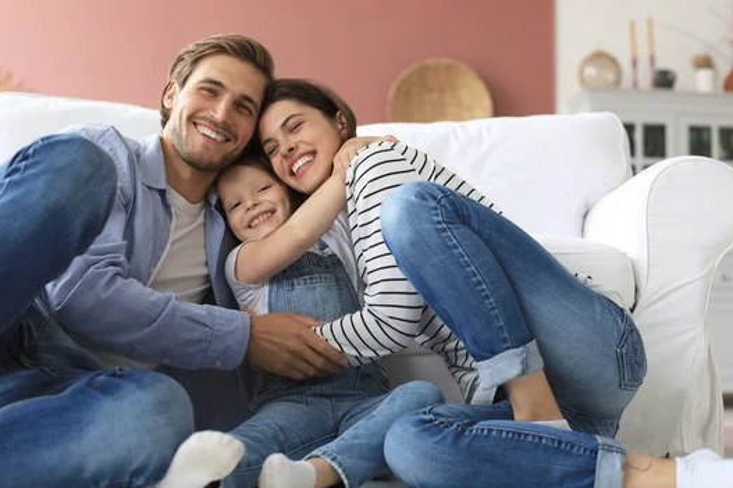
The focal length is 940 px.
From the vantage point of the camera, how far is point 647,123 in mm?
4691

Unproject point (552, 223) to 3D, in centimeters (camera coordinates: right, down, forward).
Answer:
(44, -5, 225)

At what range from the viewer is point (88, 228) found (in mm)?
1106

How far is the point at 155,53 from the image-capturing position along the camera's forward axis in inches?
192

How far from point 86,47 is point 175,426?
4086mm

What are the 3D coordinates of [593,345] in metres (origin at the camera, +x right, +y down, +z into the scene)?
(0.31, 0.14, 1.28)

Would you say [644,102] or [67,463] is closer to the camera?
[67,463]

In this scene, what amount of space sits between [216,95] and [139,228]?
301 millimetres

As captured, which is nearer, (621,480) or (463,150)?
(621,480)

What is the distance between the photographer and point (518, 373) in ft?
4.01

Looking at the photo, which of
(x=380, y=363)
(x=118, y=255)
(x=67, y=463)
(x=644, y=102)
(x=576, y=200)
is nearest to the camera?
(x=67, y=463)

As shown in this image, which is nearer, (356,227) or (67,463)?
(67,463)

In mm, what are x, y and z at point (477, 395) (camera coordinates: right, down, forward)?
(155, 211, 1317)

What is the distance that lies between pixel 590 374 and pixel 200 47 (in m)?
0.93

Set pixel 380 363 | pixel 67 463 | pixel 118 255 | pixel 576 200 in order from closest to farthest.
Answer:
pixel 67 463
pixel 118 255
pixel 380 363
pixel 576 200

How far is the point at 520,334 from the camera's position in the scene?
4.03 feet

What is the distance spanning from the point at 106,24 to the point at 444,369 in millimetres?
3691

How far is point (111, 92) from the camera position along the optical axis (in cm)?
481

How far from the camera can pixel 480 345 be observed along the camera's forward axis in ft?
4.03

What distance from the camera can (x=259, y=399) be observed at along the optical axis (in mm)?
1505

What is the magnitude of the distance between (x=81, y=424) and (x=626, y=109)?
4027 mm

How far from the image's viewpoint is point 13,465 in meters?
1.11

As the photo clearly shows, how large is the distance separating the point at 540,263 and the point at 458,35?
3.94 meters
